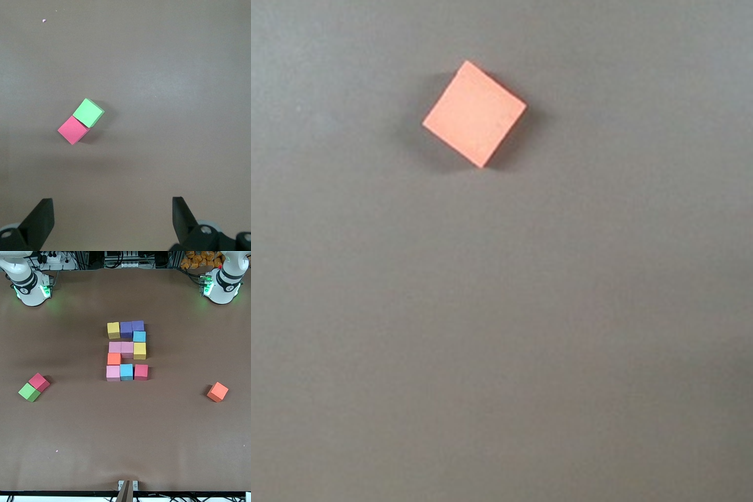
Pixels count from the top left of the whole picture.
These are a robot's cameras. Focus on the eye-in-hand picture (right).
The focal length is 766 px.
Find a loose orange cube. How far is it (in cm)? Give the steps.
Location: (476, 113)
Endpoints: (449, 148), (497, 83)
Span in pixels = √((497 − 449)² + (148 − 83)²) = 81 px
Actual span ≈ 6.4 cm
Depth = focal length × actual span ÷ span in pixels = 766 × 6.4 ÷ 81 = 60.5 cm
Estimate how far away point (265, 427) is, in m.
0.717
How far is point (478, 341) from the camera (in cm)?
70.0
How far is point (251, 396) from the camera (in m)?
0.712
